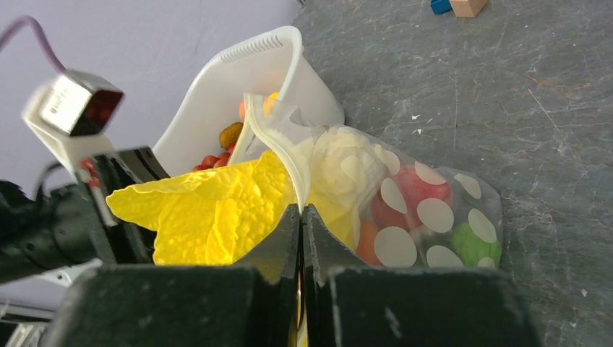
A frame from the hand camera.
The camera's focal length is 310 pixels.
depth margin the point at <387, 87> over the point at <491, 73>: 104mm
true distance the point at <528, 135> to the point at <387, 87>: 209mm
distance from the point at <269, 162> to the point at <24, 162>: 704mm
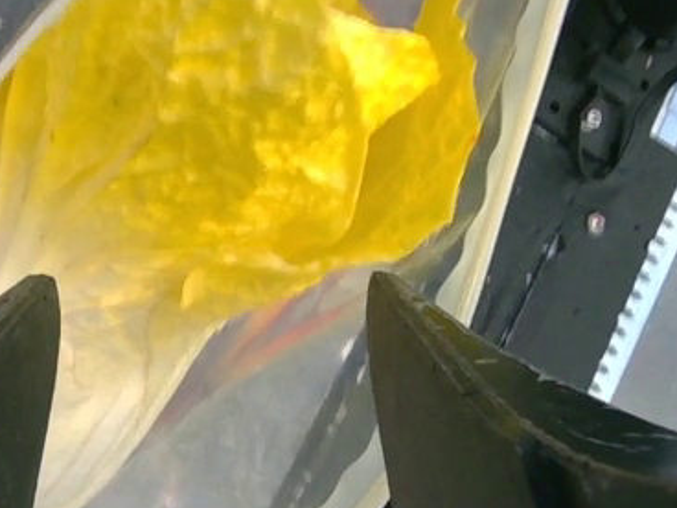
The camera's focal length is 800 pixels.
depth margin the point at <280, 387> over the point at <444, 161>: 222mm
true distance the point at <280, 387> to the point at <368, 455>: 52mm
distance from the point at <527, 203> to the point at <444, 161>: 277mm
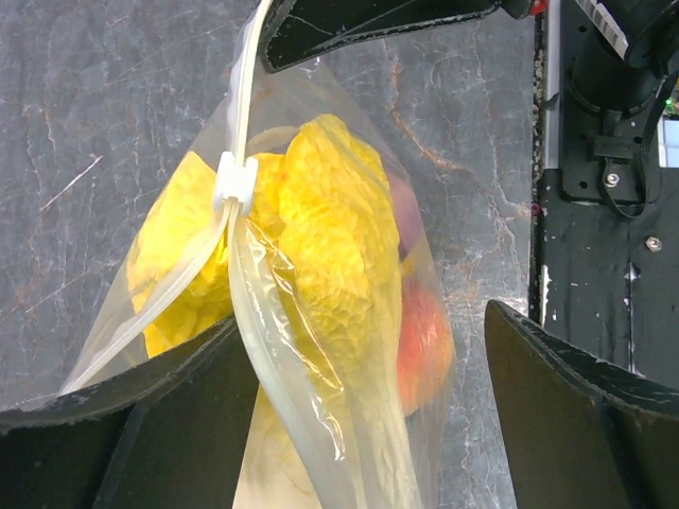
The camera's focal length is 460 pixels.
true distance the point at <348, 299> to the point at <667, 150>: 328mm
distance from the point at <201, 65> to the point at <509, 247>: 318mm
